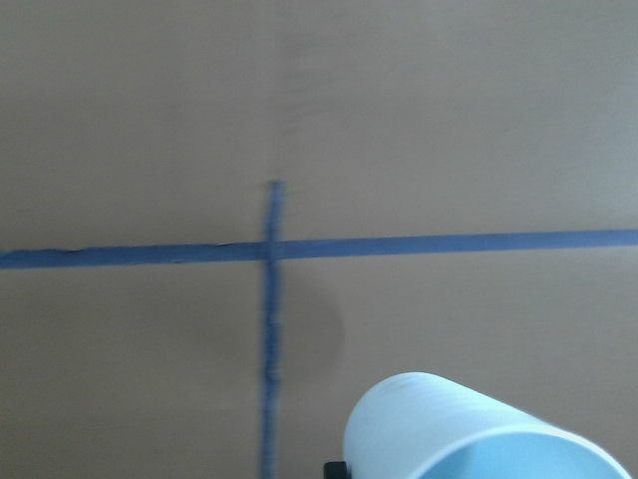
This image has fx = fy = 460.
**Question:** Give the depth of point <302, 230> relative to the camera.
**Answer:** 10.0 in

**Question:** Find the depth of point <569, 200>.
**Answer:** 11.0 in

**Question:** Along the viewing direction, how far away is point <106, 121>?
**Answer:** 9.5 in

